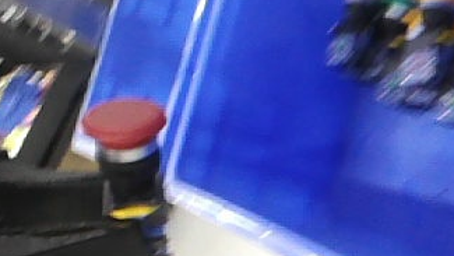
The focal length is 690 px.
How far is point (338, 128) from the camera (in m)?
0.661
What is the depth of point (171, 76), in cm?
106.2
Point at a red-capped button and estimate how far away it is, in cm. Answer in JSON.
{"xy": [120, 123], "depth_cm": 30.6}
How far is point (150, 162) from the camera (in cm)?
30.8
